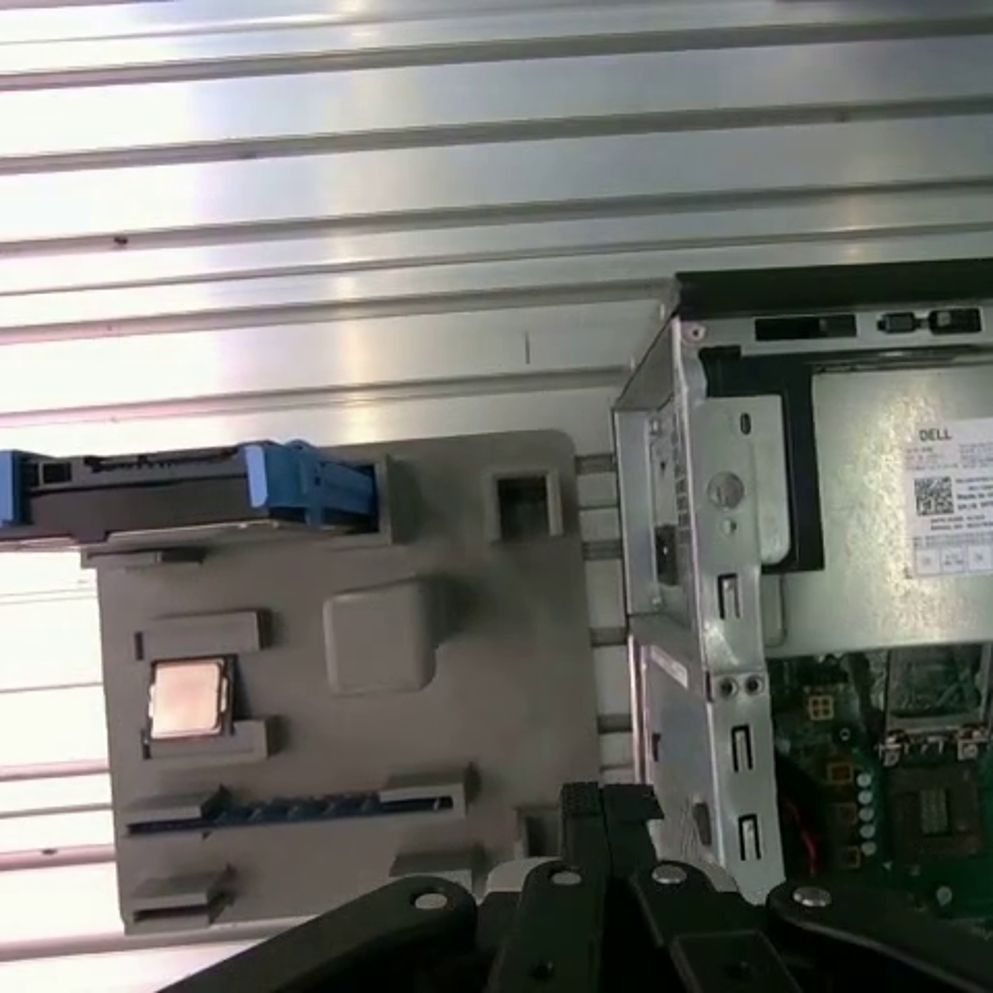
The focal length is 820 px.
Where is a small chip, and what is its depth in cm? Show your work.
Pixel: (189, 691)
Edge pixels: (150, 701), (228, 697)
Apparent span = √((228 - 150)² + (701 - 697)²) = 78 px
Physical span ≈ 3.4 cm
Depth = focal length × physical span / apparent span = 820 × 3.4 / 78 = 35.7 cm
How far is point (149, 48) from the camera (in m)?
0.384
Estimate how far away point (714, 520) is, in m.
0.208
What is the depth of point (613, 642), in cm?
37.7
